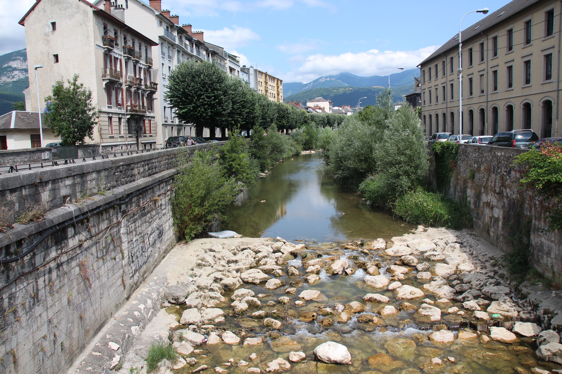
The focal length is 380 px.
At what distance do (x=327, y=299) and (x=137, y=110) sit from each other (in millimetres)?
30340

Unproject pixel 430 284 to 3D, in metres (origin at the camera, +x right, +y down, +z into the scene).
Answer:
(4.59, 3.00, 11.76)

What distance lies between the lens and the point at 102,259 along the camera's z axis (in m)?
8.49

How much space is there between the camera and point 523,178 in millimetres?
11164

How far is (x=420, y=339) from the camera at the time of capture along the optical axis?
29.2ft

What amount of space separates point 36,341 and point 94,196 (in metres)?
3.30

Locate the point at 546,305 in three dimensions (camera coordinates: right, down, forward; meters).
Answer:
(6.35, 2.83, 9.12)

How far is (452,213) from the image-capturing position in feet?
59.0

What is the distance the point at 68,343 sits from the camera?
678 cm

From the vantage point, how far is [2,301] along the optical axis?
524cm

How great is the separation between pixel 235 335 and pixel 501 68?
35.3 m

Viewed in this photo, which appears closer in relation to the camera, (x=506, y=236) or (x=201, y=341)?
(x=201, y=341)

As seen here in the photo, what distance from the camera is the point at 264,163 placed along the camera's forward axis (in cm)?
4094

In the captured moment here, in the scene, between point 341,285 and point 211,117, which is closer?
point 341,285

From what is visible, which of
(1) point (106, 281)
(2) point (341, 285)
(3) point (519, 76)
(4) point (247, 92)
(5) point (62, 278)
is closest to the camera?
(5) point (62, 278)

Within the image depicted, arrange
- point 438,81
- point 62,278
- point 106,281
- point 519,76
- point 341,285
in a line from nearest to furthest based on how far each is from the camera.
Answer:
point 62,278 < point 106,281 < point 341,285 < point 519,76 < point 438,81

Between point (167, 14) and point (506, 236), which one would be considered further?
point (167, 14)

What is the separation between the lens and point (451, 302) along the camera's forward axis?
419 inches

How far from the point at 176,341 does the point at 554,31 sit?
32.1m

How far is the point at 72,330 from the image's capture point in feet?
22.8

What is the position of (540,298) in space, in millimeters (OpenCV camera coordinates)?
(6424, 2776, 9461)

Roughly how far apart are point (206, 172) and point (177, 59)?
121ft

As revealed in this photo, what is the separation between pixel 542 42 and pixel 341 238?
2371 centimetres
